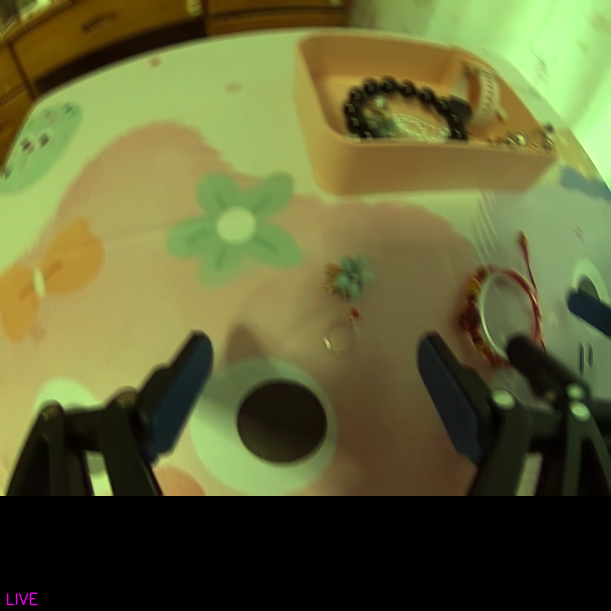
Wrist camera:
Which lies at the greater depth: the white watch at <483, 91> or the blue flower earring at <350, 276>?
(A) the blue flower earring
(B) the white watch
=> B
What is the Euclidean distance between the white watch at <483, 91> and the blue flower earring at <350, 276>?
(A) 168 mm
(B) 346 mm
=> A
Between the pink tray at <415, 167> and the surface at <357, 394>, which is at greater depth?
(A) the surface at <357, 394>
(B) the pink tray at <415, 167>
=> B
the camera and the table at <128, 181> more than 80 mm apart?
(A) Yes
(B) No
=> A
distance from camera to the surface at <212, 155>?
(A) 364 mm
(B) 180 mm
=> B
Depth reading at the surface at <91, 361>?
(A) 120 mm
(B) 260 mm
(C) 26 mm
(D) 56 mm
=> A
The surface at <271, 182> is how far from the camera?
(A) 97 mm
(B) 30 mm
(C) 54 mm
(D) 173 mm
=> D
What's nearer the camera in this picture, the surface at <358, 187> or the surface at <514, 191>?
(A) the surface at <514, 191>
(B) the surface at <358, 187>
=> B
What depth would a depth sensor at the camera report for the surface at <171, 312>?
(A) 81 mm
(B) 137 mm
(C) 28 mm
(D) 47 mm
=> B
